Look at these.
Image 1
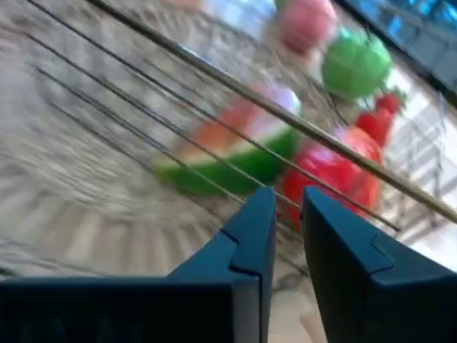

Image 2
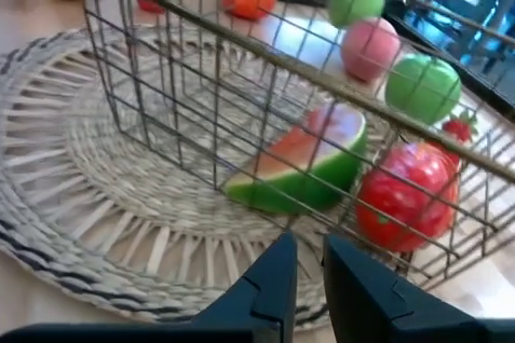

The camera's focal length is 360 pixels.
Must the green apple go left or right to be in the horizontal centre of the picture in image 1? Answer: Left
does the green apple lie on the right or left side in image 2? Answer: Right
